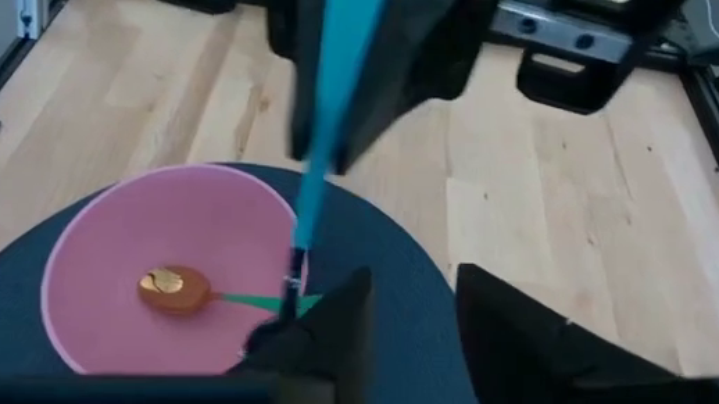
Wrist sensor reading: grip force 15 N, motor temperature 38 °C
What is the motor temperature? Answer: 38 °C
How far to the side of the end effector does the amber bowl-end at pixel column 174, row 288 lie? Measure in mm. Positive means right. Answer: -148
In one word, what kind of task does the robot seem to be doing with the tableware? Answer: Manipulation
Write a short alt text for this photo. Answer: Spoon in a pink bowl near a robot gripper
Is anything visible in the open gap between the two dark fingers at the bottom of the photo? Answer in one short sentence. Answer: No object is visible in the gap, only the surface behind it.
